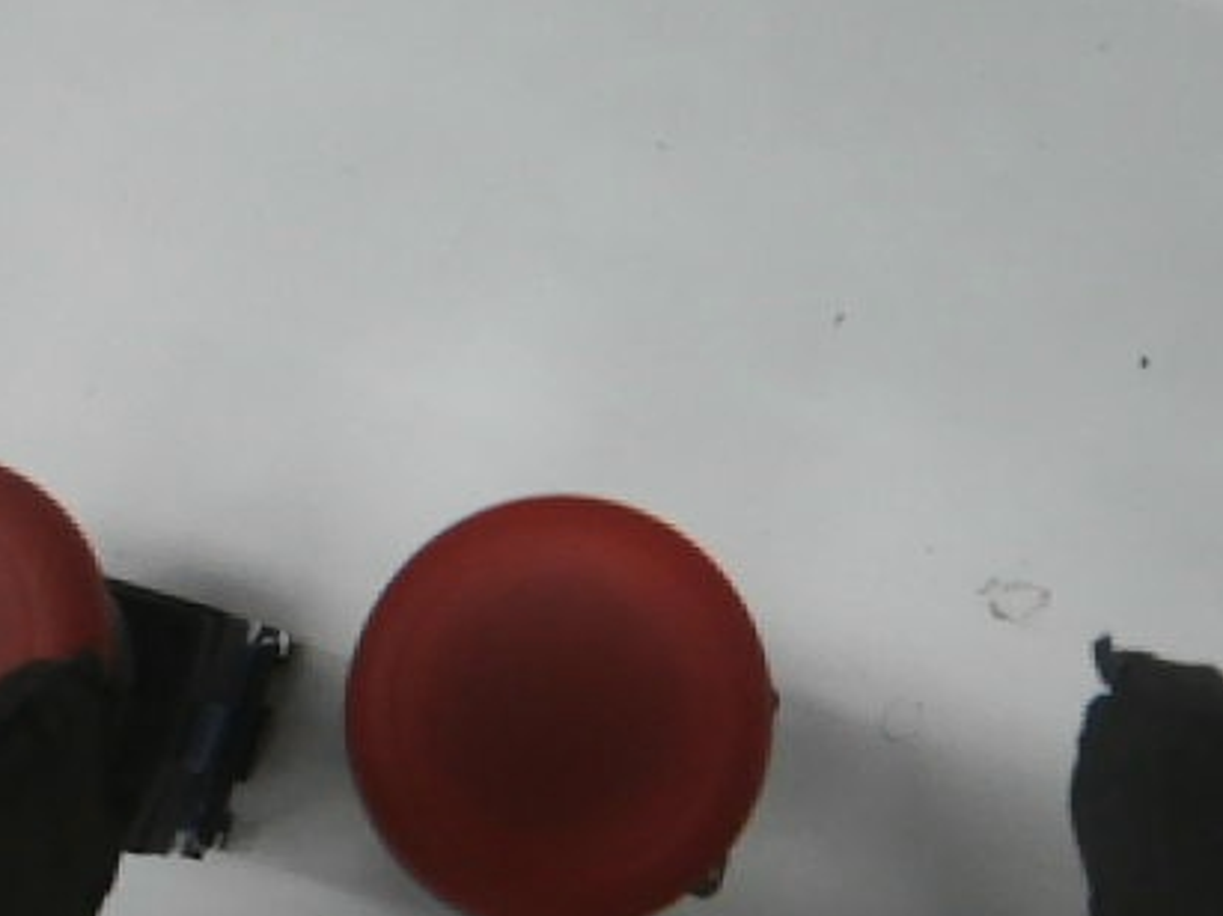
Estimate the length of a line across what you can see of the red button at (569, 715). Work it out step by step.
True span ≈ 3.8 cm
Opposite edges: (346, 715), (775, 715)
Apparent span = 775 - 346 = 429 px
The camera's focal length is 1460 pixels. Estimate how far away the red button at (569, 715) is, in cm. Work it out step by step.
Depth = focal length * true span / apparent span = 1460 * 3.8 / 429 = 12.9 cm
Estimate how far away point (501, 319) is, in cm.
21.6
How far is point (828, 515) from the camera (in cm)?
20.7
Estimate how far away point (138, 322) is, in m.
0.217
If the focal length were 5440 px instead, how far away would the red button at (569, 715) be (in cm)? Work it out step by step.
Depth = focal length * true span / apparent span = 5440 * 3.8 / 429 = 48.2 cm
